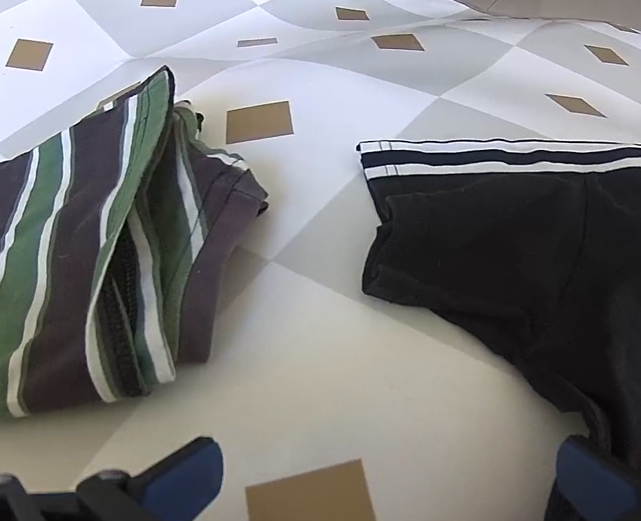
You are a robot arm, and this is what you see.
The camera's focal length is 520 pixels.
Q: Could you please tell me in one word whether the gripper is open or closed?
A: Open
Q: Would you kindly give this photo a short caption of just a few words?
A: Two garments on a patterned surface
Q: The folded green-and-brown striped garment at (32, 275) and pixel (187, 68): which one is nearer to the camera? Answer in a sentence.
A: The folded green-and-brown striped garment at (32, 275) is nearer the lens.
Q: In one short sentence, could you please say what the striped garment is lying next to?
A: The striped garment is lying next to a black garment with white stripes along its edge.
